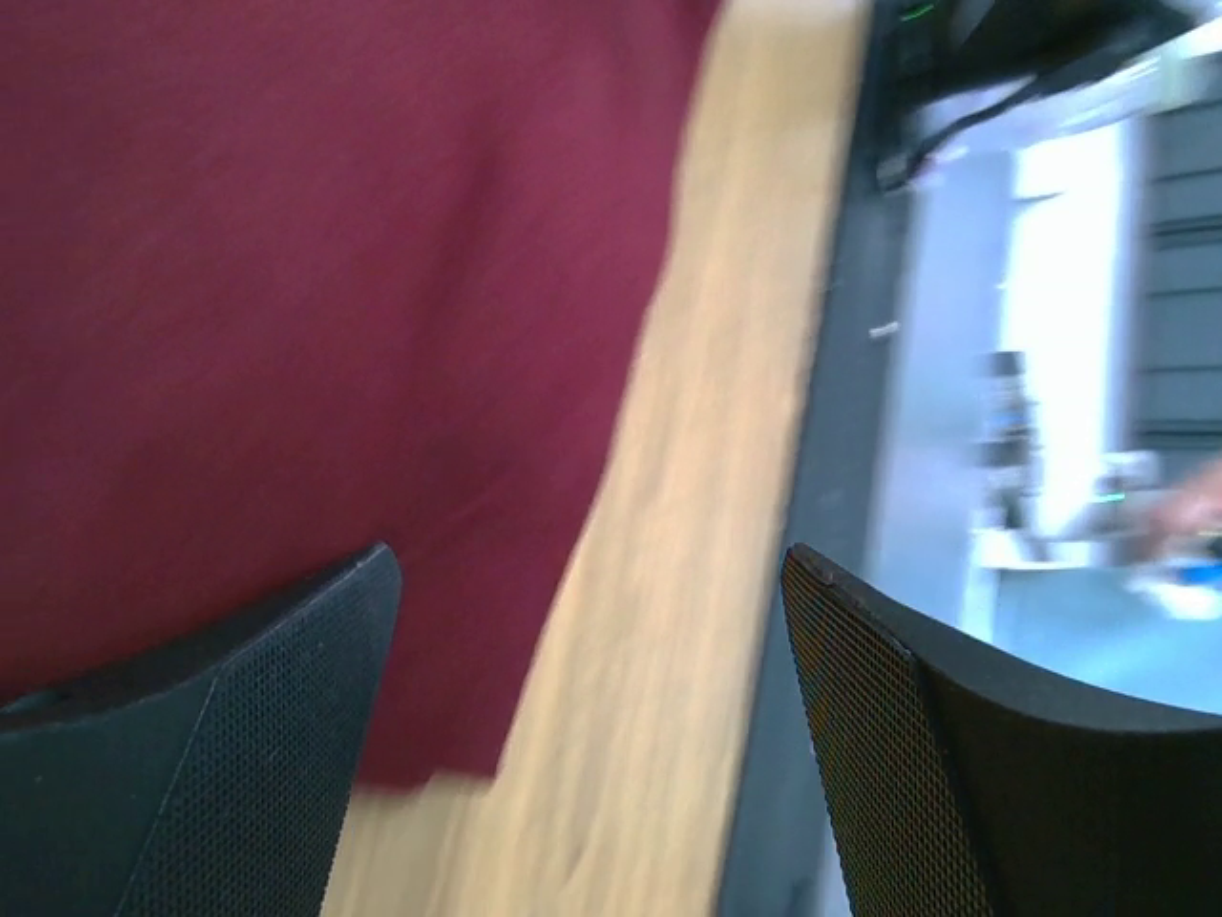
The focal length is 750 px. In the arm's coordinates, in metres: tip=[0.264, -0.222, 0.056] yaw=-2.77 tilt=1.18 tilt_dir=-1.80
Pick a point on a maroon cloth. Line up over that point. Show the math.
Maroon cloth: at (333, 247)
Going straight down, the gripper lands at: (459, 549)
Error right in the image ≈ -0.035 m
Error up in the image ≈ 0.060 m
Image right, in the arm's axes = (cos(yaw), sin(yaw)) = (cos(-2.77), sin(-2.77)) = (-0.932, -0.363)
Image up, in the arm's axes = (-sin(yaw), cos(yaw)) = (0.363, -0.932)
Move = error right * image right + error up * image up = -0.035 * (-0.932, -0.363) + 0.060 * (0.363, -0.932) = (0.054, -0.043) m
Target = tip + move = (0.264, -0.222) + (0.054, -0.043) = (0.318, -0.265) m
Distance to move = sqrt(0.054^2 + (-0.043)^2) = 0.069 m
Lined up already (within 0.02 m)? 0.069 >= 0.02, so no
